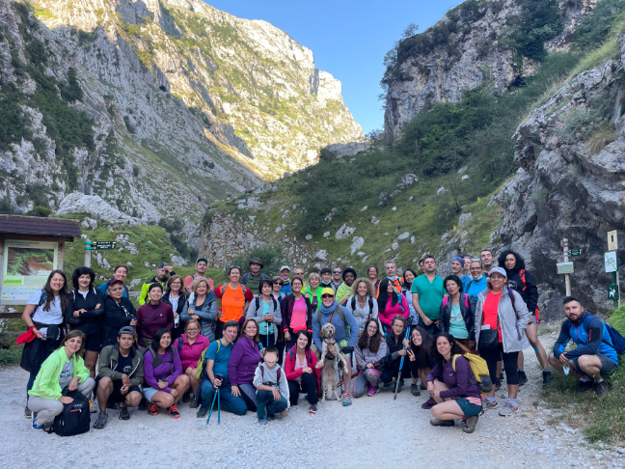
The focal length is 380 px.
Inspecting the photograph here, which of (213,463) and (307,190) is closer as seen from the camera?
(213,463)

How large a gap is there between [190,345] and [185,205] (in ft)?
199

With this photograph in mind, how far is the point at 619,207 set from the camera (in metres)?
6.30

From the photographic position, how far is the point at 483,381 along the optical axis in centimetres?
449

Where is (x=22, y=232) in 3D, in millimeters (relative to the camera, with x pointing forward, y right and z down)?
(7616, -5670, -45)

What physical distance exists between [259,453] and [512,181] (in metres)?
10.9

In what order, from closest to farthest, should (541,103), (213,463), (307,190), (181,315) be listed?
1. (213,463)
2. (181,315)
3. (541,103)
4. (307,190)

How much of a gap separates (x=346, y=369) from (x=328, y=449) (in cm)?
153

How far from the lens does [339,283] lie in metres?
7.83

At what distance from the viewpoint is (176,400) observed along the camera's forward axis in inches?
201

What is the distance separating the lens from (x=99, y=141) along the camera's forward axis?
174 ft

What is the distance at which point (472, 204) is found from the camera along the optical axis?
57.9ft

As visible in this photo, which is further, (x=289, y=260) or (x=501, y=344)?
(x=289, y=260)

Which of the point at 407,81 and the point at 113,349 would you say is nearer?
the point at 113,349

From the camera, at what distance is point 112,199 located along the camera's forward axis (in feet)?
164

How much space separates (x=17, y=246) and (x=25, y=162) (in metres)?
40.2

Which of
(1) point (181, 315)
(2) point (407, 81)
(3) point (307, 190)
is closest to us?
(1) point (181, 315)

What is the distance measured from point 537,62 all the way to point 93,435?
33.7 metres

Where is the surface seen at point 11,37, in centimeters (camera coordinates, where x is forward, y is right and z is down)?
(4420, -3419, -2238)

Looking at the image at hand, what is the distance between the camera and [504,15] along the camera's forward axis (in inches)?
1202

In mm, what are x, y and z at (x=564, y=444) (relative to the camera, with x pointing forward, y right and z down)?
(3719, 2476, 2059)

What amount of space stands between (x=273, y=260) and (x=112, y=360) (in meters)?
16.0

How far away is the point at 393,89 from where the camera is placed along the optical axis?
127ft
